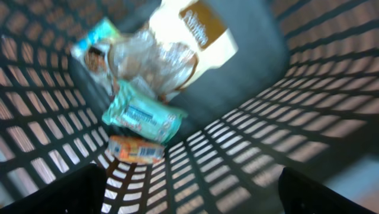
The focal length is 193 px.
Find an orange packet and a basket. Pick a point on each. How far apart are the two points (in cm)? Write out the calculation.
Orange packet: pixel (137, 150), depth ~ 29.7 cm
Basket: pixel (308, 78), depth ~ 28.7 cm
Difference in the image plane ~ 28.2 cm
Depth difference = 29.7 - 28.7 = 1.0 cm
Distance = sqrt(difference in the image plane**2 + depth difference**2) = sqrt(28.2**2 + 1.0**2) = 28.2 cm
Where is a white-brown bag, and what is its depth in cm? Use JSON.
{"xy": [189, 42], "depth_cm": 30.8}
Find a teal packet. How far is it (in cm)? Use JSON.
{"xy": [143, 116], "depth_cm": 30.9}
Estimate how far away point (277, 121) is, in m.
0.239
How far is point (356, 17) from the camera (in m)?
0.219
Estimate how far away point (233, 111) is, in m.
0.351
